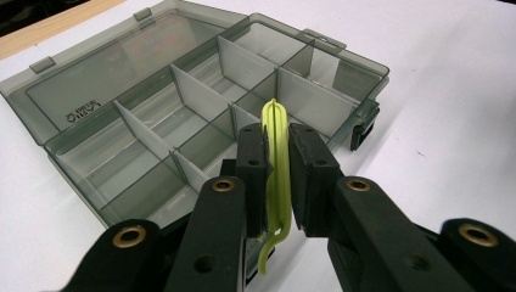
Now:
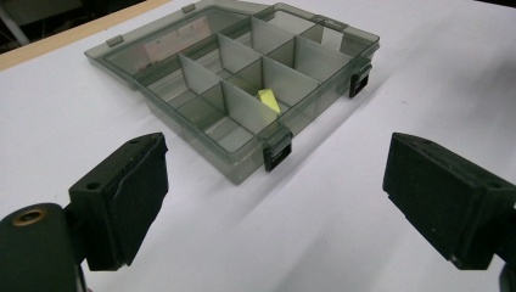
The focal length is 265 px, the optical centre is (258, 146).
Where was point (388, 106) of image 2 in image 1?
[400, 160]
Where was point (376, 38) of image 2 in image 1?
[386, 69]
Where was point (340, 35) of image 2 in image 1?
[335, 61]
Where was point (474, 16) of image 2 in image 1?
[491, 20]
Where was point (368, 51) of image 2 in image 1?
[376, 90]
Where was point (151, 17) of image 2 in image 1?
[96, 26]
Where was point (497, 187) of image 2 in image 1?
on the gripper
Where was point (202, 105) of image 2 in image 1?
[146, 187]
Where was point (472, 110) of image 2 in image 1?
[508, 163]
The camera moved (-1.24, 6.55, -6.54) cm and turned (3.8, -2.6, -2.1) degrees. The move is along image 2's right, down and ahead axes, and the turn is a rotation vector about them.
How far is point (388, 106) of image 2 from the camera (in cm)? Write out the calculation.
In image 1: (400, 160)
Lens distortion: small
Without the rotation = (400, 160) rotated by (-3.8, 2.6, 2.1) degrees = (416, 184)
Disparity in y = 184 - 106 = 78 px
Pixels from centre = 184 - 146 = 38 px
Depth = (focal length * move down - pixels from centre * move ahead) / disparity = (265 * 6.55 - 38 * (-6.54)) / 78 = (1735.75 - (-248.52)) / 78 = 1984.27 / 78 = 25.4 cm
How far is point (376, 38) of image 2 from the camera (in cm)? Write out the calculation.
In image 1: (386, 69)
Lens distortion: small
Without the rotation = (386, 69) rotated by (-3.8, 2.6, 2.1) degrees = (401, 91)
Disparity in y = 91 - 38 = 53 px
Pixels from centre = 91 - 146 = -55 px
Depth = (focal length * move down - pixels from centre * move ahead) / disparity = (265 * 6.55 - (-55) * (-6.54)) / 53 = (1735.75 - 359.7) / 53 = 1376.05 / 53 = 26.0 cm
